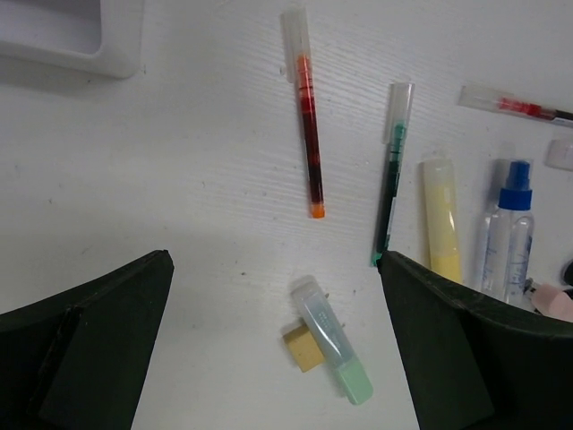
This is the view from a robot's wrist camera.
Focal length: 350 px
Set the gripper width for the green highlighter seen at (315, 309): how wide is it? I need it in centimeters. 2.3 cm
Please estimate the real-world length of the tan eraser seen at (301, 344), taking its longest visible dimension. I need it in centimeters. 3.6 cm
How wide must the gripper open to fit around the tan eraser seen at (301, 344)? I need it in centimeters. 2.1 cm
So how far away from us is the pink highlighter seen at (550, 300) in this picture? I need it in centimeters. 28.8 cm
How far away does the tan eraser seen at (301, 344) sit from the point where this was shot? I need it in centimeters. 27.8 cm
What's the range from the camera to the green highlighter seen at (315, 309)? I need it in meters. 0.277 m
